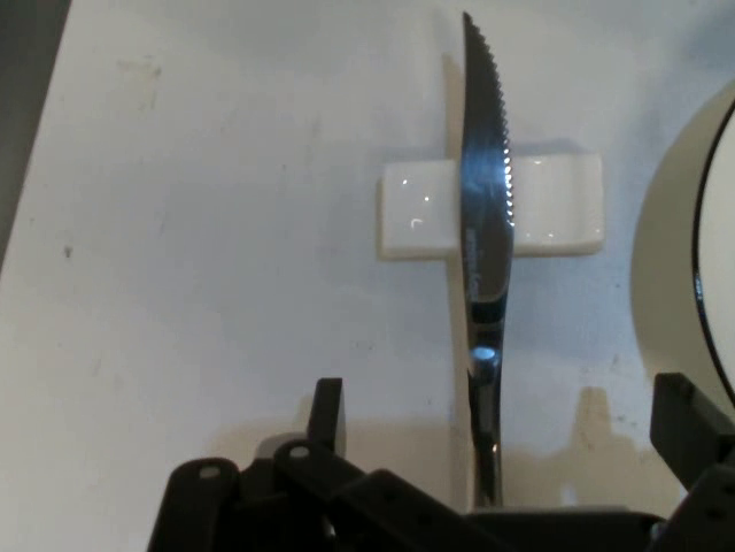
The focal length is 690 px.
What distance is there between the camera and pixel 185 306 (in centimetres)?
26.0

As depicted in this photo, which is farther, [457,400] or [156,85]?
[156,85]

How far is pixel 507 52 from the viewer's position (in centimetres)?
25.5

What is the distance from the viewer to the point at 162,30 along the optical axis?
0.915 feet

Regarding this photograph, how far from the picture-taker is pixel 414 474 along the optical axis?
23.8 cm

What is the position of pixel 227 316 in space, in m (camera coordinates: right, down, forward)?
(-0.052, 0.015, 0.257)

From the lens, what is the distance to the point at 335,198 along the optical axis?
25.7 centimetres

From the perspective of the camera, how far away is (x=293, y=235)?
0.845 feet

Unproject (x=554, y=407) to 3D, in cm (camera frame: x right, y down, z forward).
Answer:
(6.2, 4.4, 23.4)

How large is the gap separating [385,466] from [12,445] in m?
0.141

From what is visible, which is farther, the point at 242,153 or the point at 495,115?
the point at 242,153

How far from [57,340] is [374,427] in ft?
0.412

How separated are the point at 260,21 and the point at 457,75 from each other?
8.1 cm

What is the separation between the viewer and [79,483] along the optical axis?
0.840ft

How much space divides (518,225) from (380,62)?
0.282ft

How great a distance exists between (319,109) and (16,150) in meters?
0.125

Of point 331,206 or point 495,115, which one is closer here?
point 495,115

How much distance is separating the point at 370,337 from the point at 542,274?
64 millimetres

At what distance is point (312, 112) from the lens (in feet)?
0.865

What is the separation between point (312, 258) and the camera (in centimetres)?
25.5

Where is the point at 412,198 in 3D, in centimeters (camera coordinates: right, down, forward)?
(1.5, -2.6, 23.5)
